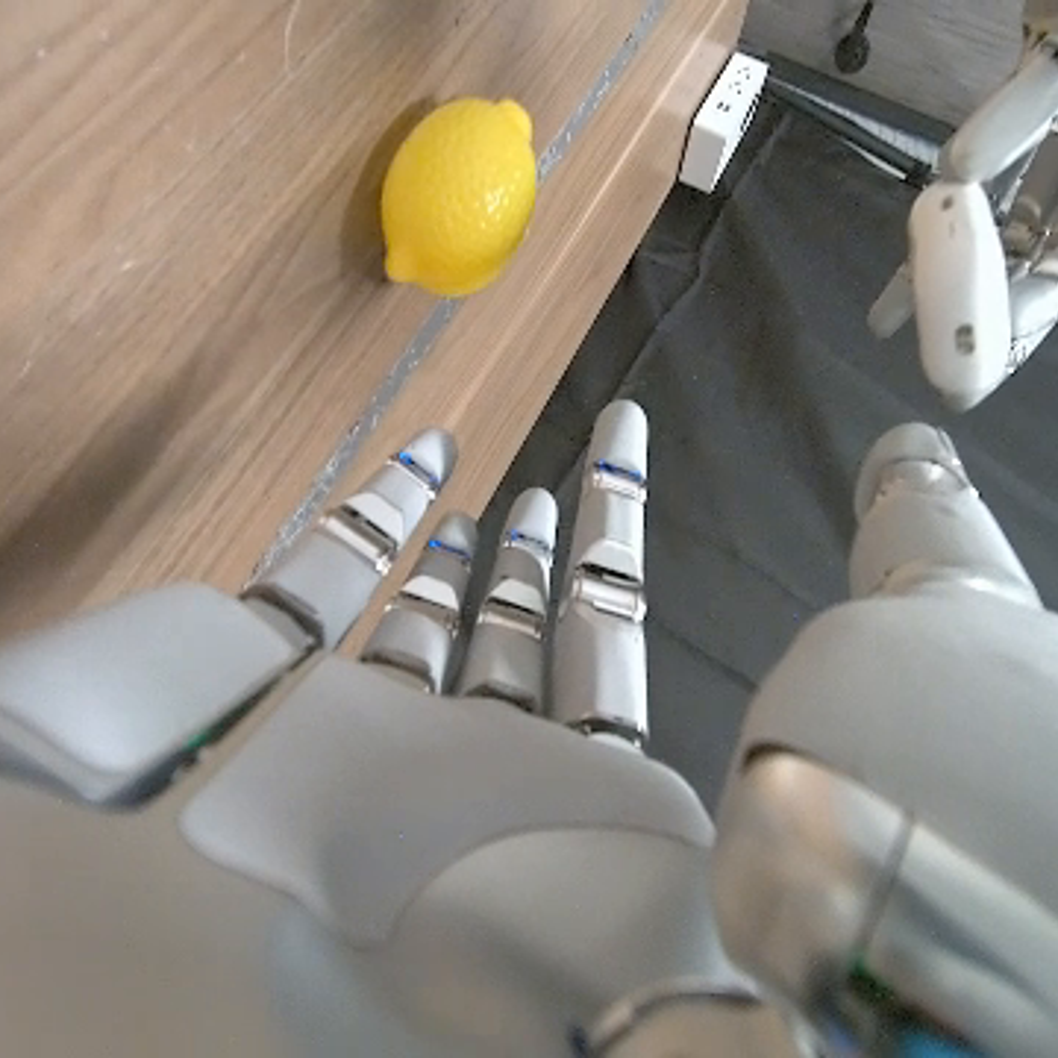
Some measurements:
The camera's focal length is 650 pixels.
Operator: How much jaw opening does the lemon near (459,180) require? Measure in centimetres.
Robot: 6.0 cm.
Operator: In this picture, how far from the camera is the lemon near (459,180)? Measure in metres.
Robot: 0.249 m.
